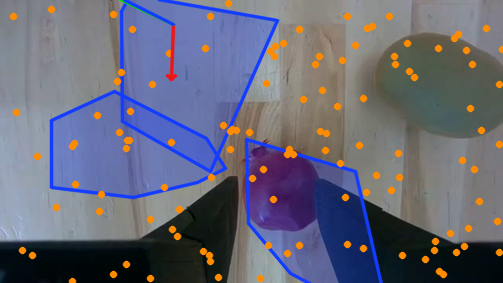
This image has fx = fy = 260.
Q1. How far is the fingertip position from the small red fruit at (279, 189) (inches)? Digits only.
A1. 0.8

